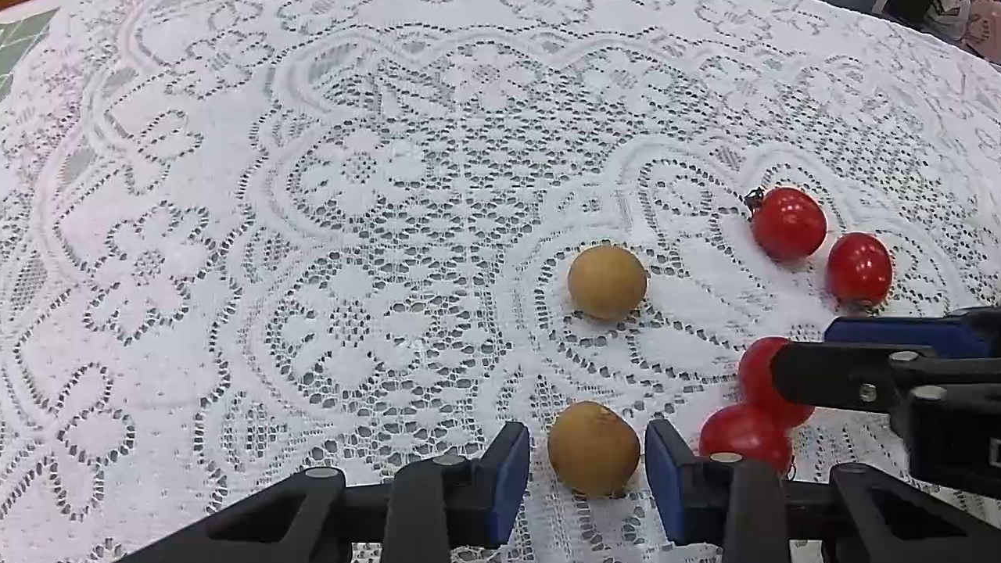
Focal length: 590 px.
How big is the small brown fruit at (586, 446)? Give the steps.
Physical size ≈ 2.8 cm
Edges: (553, 424), (630, 475)
Size in pixels = √((630 - 553)² + (475 - 424)²) = 92 px
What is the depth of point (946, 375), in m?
0.109
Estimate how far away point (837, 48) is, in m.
0.398
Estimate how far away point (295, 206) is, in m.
0.215
